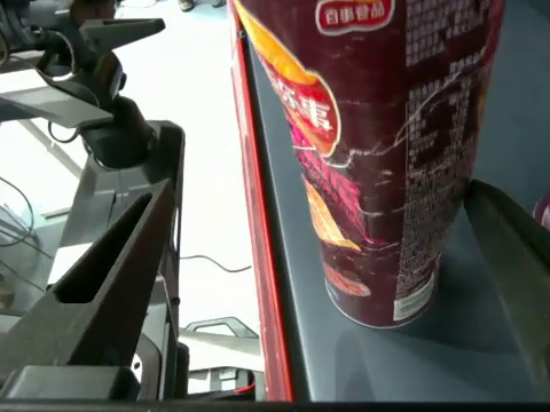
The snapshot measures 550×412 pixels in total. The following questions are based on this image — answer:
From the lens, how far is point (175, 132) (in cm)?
57.1

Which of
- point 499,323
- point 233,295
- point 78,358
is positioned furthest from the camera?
point 233,295

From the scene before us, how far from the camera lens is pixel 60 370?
0.068m

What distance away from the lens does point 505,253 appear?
9.9 centimetres

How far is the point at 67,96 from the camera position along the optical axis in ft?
1.412

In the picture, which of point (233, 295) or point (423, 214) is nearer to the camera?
point (423, 214)

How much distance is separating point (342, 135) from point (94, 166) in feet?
1.705

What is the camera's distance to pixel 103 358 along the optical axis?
84 millimetres

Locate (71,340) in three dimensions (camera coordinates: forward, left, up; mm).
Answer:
(76, 40, -27)

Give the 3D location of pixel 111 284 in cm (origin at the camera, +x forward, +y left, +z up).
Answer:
(9.2, 3.9, -1.9)

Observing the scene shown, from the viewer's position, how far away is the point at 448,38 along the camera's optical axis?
0.272 feet

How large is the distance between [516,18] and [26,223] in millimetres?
1792

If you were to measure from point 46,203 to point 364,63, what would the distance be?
1.846 m

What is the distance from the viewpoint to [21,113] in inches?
18.10

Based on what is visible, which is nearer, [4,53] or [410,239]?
[410,239]

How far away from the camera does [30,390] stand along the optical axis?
64 millimetres

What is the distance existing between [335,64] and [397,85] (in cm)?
1.6

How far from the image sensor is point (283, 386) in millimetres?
233

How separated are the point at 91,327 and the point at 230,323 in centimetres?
98.6

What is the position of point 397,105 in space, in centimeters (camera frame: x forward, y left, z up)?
(9.5, -3.1, 2.6)

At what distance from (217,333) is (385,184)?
3.172 feet

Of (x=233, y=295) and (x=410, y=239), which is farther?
(x=233, y=295)

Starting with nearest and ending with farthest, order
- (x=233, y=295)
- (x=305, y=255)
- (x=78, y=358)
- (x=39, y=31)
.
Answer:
(x=78, y=358)
(x=305, y=255)
(x=39, y=31)
(x=233, y=295)
